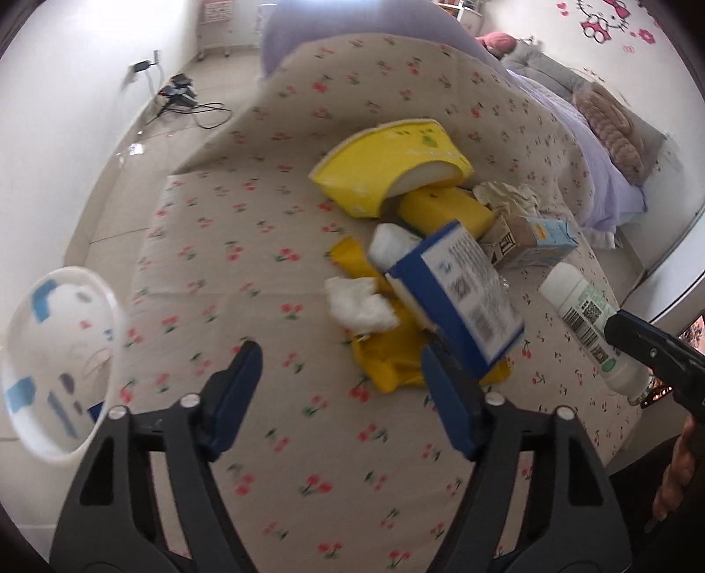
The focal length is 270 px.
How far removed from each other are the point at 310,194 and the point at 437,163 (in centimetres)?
11.9

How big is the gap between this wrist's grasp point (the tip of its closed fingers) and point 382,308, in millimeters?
34

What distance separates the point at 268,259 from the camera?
193mm

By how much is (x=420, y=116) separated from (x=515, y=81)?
193 mm

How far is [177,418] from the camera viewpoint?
0.198 ft

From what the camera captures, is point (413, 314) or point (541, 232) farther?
point (541, 232)

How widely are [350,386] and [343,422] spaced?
2.3 centimetres

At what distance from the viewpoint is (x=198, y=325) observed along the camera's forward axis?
0.156 meters

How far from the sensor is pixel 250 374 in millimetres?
93

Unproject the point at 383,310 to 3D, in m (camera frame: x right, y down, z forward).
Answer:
(0.023, 0.018, 0.148)

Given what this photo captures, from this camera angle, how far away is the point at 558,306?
0.127 m

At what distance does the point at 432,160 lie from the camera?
16.4cm

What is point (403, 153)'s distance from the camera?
0.175 metres

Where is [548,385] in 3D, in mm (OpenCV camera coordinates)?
(180, 94, 171)

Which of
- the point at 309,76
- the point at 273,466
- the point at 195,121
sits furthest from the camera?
the point at 195,121

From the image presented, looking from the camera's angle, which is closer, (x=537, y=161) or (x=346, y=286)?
(x=346, y=286)

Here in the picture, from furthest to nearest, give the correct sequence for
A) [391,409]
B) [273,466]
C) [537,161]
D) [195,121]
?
[195,121] → [537,161] → [391,409] → [273,466]

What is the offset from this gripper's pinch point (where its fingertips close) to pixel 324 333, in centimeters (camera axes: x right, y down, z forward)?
(-1.0, 0.1, 4.0)

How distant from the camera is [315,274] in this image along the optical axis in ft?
0.636

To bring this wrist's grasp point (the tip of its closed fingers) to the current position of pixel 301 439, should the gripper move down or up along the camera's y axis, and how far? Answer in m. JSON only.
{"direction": "down", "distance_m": 0.056}

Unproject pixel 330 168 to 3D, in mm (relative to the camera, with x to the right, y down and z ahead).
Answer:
(-9, -88, 207)

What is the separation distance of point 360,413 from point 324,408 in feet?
0.071

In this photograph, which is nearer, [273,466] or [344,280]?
[273,466]

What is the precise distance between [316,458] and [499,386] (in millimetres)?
140

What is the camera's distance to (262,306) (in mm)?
173

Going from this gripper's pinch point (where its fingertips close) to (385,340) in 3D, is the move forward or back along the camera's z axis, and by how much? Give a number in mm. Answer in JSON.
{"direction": "forward", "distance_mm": 25}

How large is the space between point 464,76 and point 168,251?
0.307 metres
